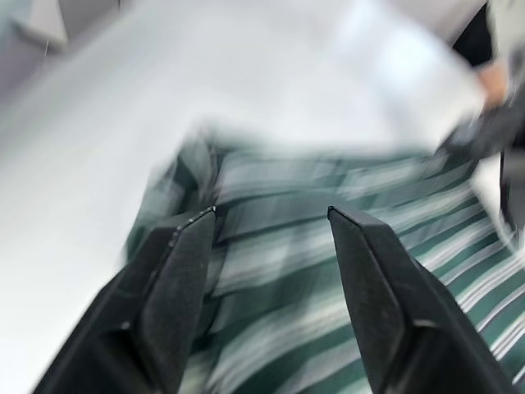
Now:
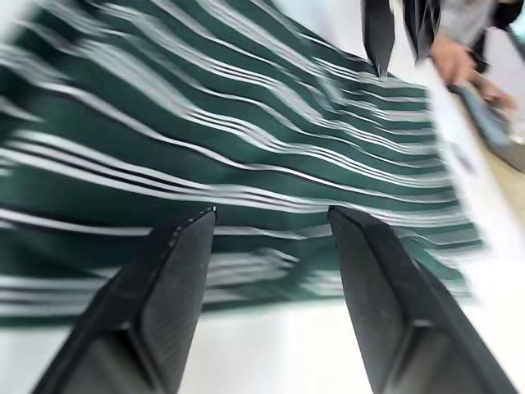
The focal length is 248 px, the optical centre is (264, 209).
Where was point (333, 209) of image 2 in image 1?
on the gripper
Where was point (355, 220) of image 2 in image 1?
on the gripper
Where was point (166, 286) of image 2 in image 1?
on the gripper
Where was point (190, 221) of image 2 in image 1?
on the gripper
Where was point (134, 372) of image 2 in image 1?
on the gripper
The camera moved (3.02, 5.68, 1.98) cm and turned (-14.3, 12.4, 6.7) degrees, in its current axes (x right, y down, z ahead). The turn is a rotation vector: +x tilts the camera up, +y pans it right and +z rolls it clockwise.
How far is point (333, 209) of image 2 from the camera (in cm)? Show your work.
Match in image 1: it moves with the camera, so can't triangulate
Estimated depth ≈ 9.6 cm
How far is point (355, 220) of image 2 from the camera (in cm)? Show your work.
Match in image 1: it moves with the camera, so can't triangulate
Estimated depth ≈ 7.8 cm
